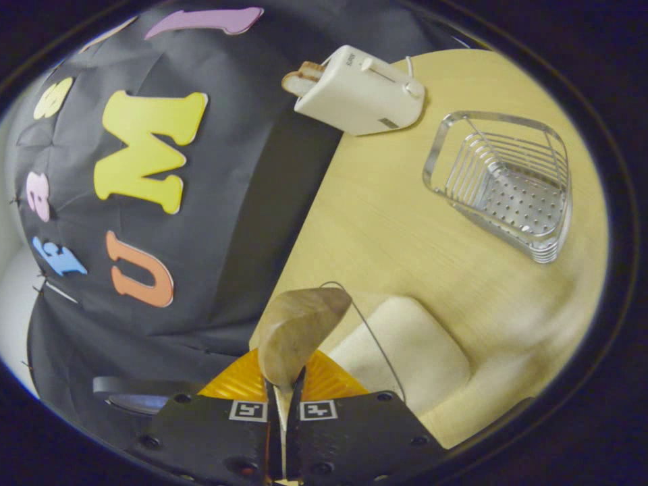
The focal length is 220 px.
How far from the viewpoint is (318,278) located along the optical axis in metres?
0.463

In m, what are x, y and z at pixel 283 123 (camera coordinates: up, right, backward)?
(0.314, -0.076, -0.439)

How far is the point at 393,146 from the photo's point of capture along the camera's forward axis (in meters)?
0.359

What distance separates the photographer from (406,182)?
323 millimetres

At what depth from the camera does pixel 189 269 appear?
1.905 feet

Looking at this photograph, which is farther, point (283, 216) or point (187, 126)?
point (283, 216)

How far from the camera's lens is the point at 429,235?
0.862 ft

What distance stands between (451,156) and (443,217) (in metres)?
0.104

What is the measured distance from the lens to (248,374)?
0.086m

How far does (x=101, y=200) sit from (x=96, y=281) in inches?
15.84

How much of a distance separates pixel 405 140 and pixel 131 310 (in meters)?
1.059

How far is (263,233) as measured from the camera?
59.1 cm

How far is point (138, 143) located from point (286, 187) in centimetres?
40.5

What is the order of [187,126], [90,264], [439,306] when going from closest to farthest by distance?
[439,306] < [187,126] < [90,264]

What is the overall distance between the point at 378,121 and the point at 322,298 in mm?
349

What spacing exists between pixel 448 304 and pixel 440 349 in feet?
0.190

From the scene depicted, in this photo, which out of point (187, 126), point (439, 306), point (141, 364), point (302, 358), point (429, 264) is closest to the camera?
point (302, 358)

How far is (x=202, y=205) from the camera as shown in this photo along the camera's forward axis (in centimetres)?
49.1

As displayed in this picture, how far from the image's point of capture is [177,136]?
371mm

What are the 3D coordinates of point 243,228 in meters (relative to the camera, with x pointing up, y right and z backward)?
(0.047, -0.210, -0.560)

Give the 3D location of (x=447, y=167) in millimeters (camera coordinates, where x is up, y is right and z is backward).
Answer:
(120, 176, -257)

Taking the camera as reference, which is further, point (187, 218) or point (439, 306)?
point (187, 218)
